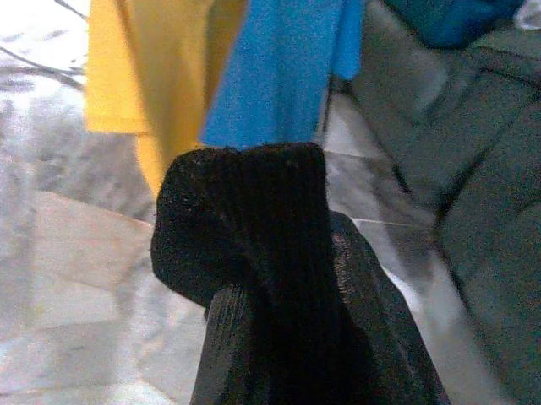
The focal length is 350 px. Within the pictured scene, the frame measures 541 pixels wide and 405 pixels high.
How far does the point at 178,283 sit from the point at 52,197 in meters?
0.954

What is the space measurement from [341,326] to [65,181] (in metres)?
1.018

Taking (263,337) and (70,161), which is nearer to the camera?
(263,337)

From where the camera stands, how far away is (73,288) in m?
0.747

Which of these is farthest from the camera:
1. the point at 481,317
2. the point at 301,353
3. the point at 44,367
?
the point at 481,317

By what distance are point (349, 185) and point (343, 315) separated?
3.545 feet

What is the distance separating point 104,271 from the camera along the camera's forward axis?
78.2cm

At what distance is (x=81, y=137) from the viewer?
1011 millimetres

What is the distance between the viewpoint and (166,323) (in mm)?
731

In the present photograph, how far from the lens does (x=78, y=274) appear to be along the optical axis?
0.767 meters

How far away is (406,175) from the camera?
3.530 feet

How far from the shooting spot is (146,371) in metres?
0.666

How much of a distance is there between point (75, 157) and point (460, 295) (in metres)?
1.122

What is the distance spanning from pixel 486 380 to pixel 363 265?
0.963 meters

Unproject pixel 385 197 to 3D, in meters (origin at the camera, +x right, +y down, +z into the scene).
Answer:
(0.362, -0.018, 1.112)

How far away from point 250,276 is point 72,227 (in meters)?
0.909

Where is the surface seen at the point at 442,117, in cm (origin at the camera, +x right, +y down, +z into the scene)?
(45.7, -23.1, 93.0)

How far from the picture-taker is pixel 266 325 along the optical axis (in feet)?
0.205

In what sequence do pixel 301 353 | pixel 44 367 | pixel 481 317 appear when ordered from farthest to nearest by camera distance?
pixel 481 317, pixel 44 367, pixel 301 353

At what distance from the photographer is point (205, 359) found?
0.205ft

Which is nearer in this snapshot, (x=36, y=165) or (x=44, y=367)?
(x=44, y=367)

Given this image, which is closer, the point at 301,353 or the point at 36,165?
the point at 301,353

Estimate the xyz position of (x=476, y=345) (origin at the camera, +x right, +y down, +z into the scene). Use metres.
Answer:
(0.499, 0.353, 0.844)
